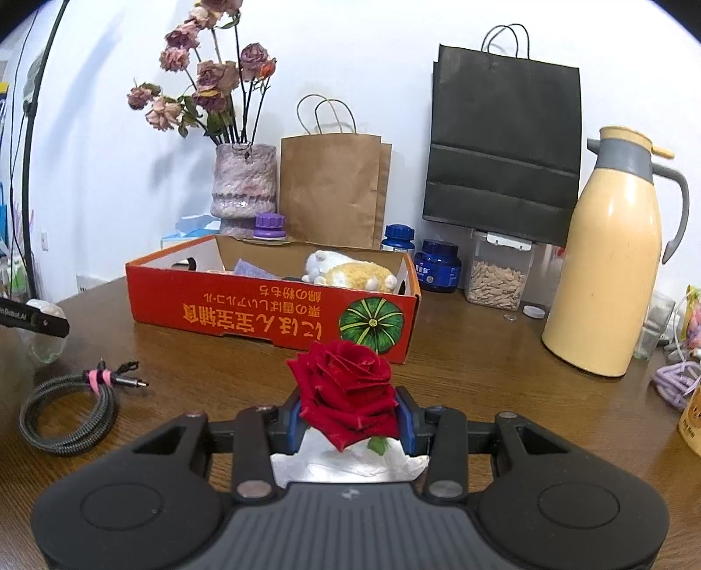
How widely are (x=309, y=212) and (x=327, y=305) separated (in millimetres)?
339

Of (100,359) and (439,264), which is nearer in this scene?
(100,359)

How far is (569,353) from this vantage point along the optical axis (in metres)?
0.33

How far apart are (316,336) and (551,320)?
30.4 cm

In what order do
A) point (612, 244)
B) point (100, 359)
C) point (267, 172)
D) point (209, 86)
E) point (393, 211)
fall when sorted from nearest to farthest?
point (100, 359)
point (612, 244)
point (209, 86)
point (267, 172)
point (393, 211)

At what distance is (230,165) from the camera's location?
1.721ft

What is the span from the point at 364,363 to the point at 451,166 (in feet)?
1.43

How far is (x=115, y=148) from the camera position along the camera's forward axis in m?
0.72

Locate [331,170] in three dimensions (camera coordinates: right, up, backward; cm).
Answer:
(-3.5, 25.8, -53.7)

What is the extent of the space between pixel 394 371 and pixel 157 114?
586 millimetres

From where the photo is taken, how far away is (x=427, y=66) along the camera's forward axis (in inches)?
19.00

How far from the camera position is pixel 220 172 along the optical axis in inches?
21.14

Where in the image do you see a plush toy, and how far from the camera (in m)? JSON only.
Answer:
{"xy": [351, 274], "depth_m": 0.320}

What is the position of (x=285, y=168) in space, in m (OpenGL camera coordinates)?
(-0.130, 0.288, -0.581)

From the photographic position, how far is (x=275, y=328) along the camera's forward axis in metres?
0.31

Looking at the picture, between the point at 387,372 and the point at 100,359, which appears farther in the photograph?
the point at 100,359

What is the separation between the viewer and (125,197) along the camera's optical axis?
2.517 ft

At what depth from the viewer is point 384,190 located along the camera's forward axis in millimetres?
568
